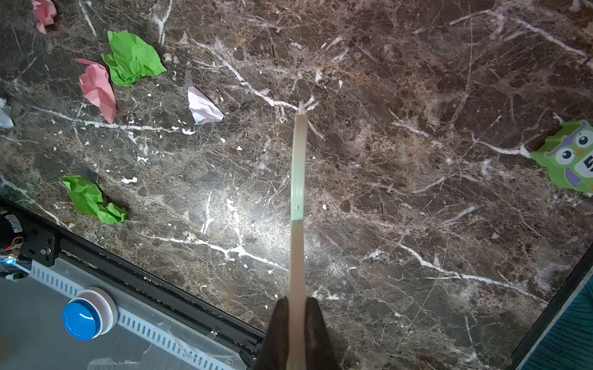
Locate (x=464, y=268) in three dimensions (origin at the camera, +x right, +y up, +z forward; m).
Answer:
(0.233, -0.097, 0.283)

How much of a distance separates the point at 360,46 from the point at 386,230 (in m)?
0.230

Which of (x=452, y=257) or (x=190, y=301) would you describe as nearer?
(x=452, y=257)

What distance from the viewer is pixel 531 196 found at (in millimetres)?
257

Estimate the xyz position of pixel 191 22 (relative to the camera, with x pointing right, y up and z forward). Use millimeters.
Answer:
(-143, 223, 291)

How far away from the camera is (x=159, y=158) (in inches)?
13.11

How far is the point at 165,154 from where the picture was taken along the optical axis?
330 millimetres

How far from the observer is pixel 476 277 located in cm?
28.2

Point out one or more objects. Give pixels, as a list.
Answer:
- green owl toy [566, 154]

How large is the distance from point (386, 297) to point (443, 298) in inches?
3.01

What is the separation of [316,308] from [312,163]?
0.225m

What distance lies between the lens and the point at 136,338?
0.395 metres

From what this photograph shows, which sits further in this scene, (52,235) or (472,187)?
(52,235)

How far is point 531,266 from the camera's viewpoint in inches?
10.60

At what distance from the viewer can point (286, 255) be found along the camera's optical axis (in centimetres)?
32.3

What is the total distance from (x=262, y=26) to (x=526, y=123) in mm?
344

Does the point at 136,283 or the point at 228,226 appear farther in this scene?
the point at 136,283

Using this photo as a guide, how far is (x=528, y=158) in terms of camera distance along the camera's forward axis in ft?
0.826
